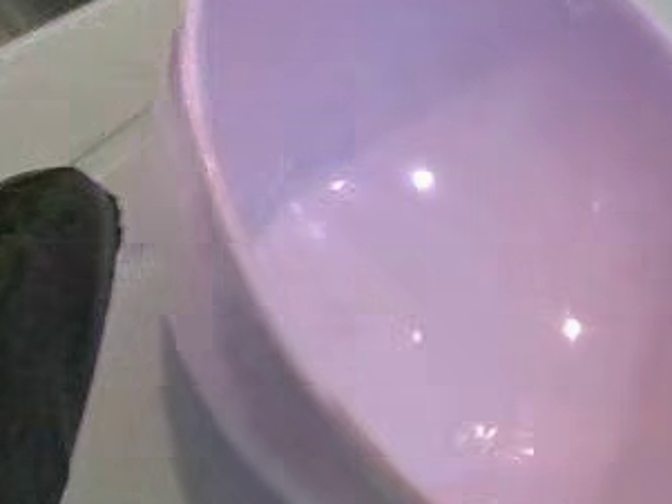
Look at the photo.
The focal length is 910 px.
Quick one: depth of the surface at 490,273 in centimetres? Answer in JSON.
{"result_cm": 21.3}

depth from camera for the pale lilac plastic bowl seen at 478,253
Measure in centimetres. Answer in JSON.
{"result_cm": 21.5}

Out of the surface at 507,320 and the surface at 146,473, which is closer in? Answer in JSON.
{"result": "surface at 146,473"}

